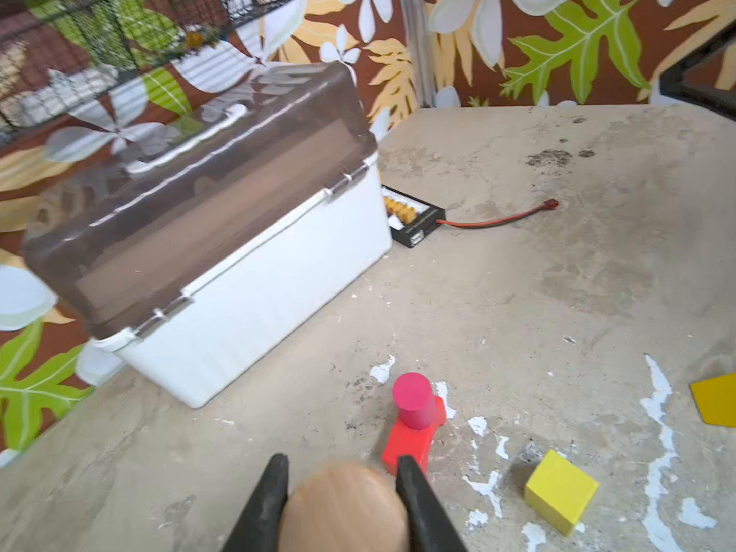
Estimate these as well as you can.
Assess if the pink cylinder at column 412, row 401 is at a larger distance from the camera than the spot at column 20, row 38. Return JSON.
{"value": false}
Checking: how far is the tan cylinder at column 344, row 530 from my camera right now? Answer in meters. Return JSON.
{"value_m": 0.071}
What's the range from the camera to the red slab at column 410, row 445? Answer in meters. Return JSON.
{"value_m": 0.258}
The spot at column 121, row 350 is less than 0.1 m from camera, true? Return JSON.
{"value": false}
What's the z-distance of the spot at column 565, row 281 from the camera? Answer in meters. Return JSON.
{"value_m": 0.363}
The spot at column 167, row 84 — depth? Answer in meters. Return JSON.
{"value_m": 0.443}
I need the actual distance from the red slab at column 410, row 445 to the tan cylinder at column 344, row 530, not the on-screen one. Answer in meters. Return JSON.
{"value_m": 0.203}
What's the distance to the spot at column 467, row 380 from the camera position? Answer in meters. Return JSON.
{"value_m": 0.314}
